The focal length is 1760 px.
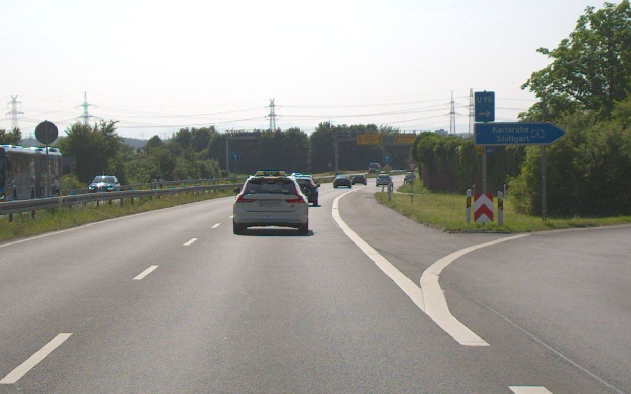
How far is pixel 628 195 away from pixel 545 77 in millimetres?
13605

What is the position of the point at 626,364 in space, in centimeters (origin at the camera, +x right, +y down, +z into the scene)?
(251, 135, 1428)

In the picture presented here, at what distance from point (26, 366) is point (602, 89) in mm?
63796

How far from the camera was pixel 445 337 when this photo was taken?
1632 cm

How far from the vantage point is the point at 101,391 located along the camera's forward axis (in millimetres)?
12034

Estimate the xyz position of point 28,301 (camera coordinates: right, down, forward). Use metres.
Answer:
(-3.27, 1.19, 20.00)

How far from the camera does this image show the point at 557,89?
77.4m

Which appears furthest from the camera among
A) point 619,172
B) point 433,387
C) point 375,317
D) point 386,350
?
point 619,172

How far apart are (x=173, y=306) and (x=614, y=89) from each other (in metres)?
56.5

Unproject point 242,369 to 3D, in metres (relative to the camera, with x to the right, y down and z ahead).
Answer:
(-0.56, 1.32, 13.54)

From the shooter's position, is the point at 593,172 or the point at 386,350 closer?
the point at 386,350

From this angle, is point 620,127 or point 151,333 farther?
point 620,127

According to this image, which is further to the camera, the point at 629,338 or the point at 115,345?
the point at 629,338

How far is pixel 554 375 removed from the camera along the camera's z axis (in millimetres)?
13335

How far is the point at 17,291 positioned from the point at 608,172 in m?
43.8

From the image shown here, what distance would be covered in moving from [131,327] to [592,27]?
202ft

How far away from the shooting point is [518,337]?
1647cm

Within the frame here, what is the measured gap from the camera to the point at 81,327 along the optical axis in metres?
17.0

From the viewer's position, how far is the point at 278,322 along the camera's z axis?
58.7 ft

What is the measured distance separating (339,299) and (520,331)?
423 cm

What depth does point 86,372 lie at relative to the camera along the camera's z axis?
43.9ft

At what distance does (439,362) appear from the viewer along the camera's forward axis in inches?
560

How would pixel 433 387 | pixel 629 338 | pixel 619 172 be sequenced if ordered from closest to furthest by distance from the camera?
pixel 433 387 → pixel 629 338 → pixel 619 172
